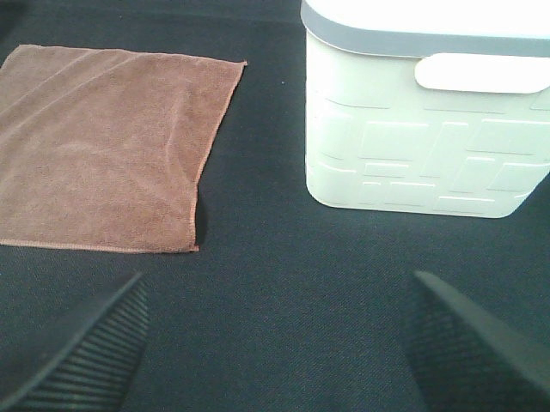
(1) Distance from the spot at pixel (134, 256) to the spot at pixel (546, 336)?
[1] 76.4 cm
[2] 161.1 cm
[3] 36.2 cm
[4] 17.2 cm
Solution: [3]
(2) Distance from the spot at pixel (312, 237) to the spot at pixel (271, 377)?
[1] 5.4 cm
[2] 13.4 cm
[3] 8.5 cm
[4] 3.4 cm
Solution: [2]
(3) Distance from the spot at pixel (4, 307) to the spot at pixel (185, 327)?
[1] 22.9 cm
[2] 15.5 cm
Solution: [2]
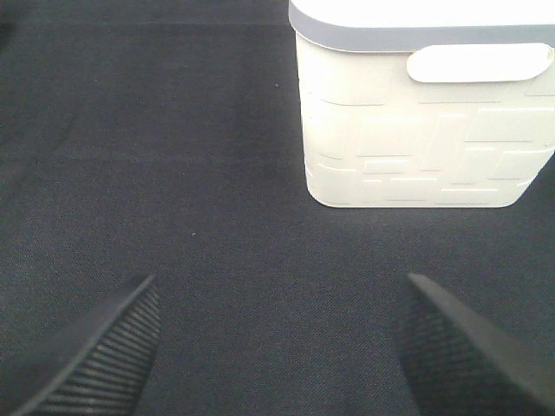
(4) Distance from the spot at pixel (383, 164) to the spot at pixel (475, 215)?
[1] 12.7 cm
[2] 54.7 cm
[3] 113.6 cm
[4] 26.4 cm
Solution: [1]
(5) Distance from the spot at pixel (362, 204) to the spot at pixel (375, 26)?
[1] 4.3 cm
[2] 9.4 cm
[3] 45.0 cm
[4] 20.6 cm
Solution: [4]
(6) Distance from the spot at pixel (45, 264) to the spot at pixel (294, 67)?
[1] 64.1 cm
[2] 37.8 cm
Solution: [2]
